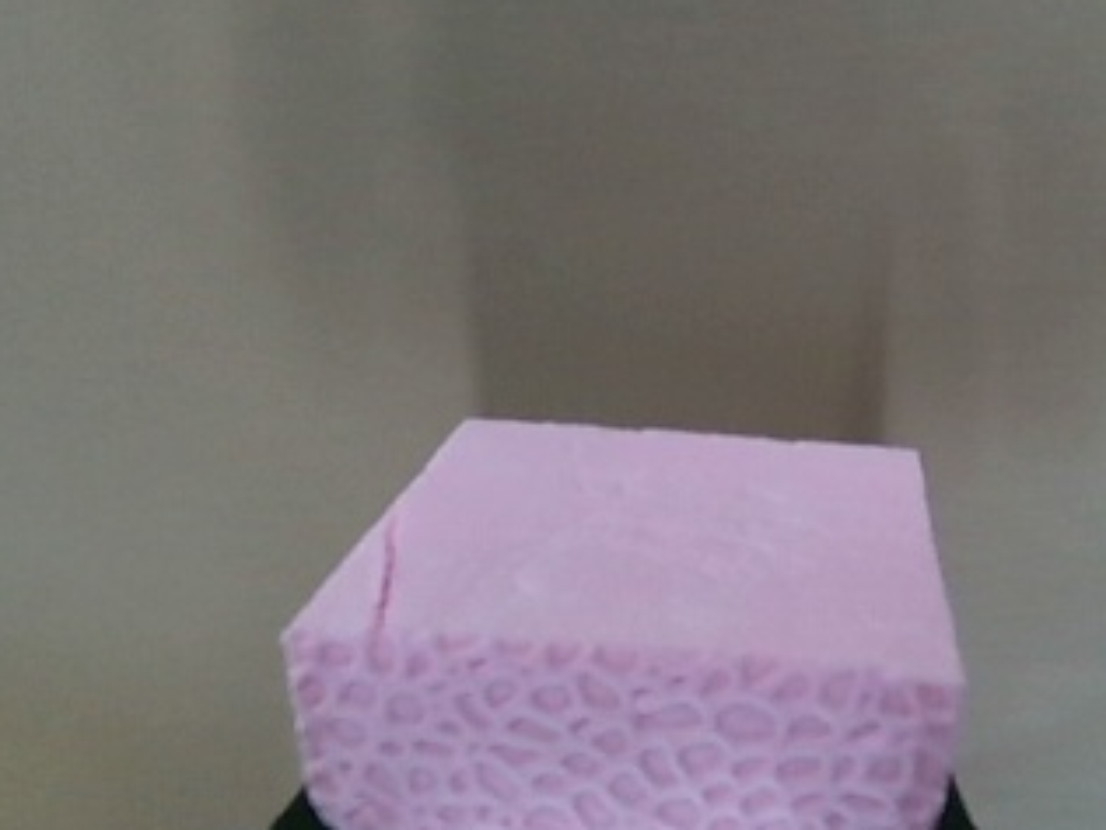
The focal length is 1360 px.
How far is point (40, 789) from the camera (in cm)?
25.1
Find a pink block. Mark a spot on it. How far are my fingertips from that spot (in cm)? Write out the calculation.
Where the fingertips would meet: at (643, 822), depth ≈ 16.4 cm
Pink block: at (628, 681), depth ≈ 11.9 cm
Forward = object depth - fingertip depth = 11.9 - 16.4 = -4.5 cm
Right of the fingertips ≈ 0.2 cm
Down from the fingertips ≈ -3.0 cm
Total distance = sqrt(forward^2 + right^2 + down^2) = sqrt((-4.5)^2 + 0.2^2 + (-3.0)^2) = 5.4 cm
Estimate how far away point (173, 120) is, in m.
0.227
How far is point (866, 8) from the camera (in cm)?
20.2
